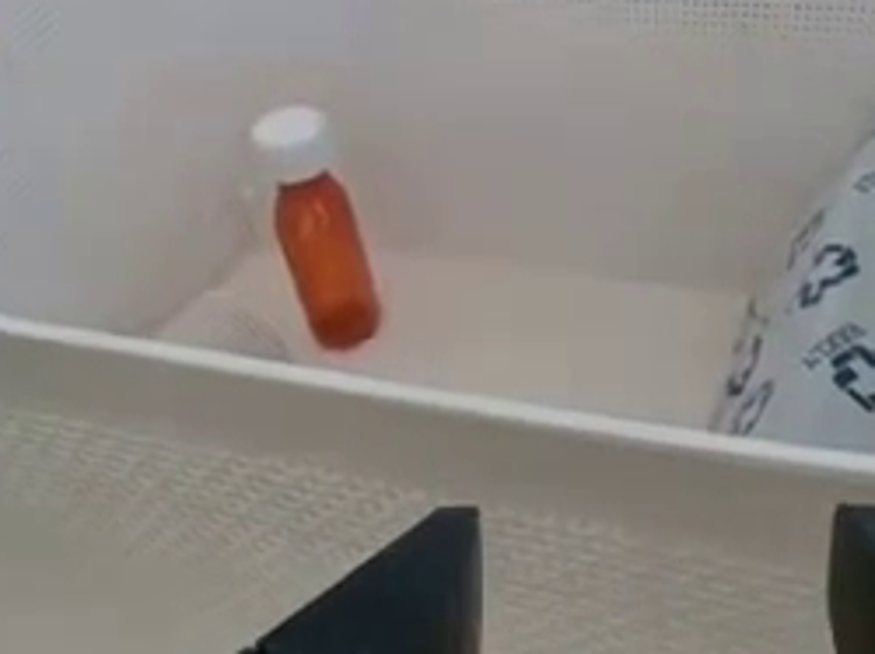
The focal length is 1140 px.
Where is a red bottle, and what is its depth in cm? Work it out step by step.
Location: (316, 243)
Opposite edges: (277, 109), (354, 348)
Span in the image = sqrt((354 - 277)^2 + (348 - 109)^2) = 251 px
Physical span ≈ 10.8 cm
Depth = focal length * physical span / span in the image = 1140 * 10.8 / 251 = 49.1 cm
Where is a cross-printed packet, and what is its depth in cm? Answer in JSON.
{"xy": [866, 285], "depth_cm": 32.8}
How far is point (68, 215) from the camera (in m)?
0.45
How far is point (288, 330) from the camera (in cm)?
50.6
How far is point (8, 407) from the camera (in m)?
0.21
